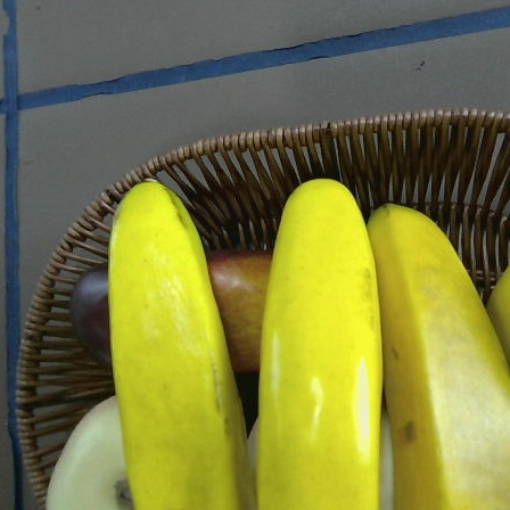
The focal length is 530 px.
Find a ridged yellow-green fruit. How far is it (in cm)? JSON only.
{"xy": [318, 452], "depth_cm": 14.5}
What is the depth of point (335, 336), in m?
0.161
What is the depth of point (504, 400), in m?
0.163
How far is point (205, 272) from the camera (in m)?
0.192
